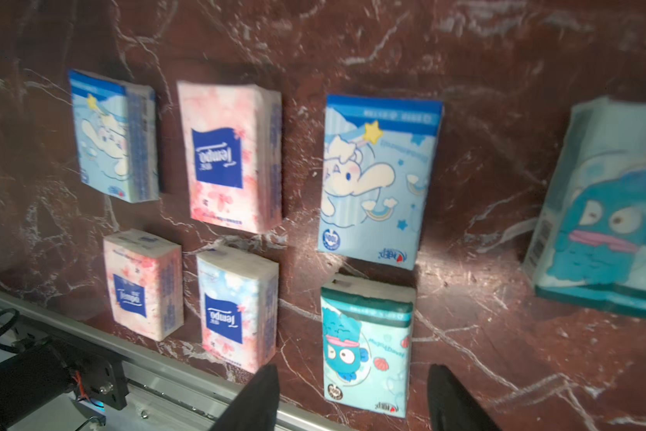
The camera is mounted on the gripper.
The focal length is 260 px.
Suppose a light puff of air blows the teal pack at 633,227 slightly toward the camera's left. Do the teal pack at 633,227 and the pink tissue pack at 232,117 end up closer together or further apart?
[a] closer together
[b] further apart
a
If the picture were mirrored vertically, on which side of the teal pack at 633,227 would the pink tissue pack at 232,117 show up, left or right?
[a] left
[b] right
a
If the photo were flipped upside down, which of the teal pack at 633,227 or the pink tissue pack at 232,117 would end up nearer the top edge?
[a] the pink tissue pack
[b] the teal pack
b
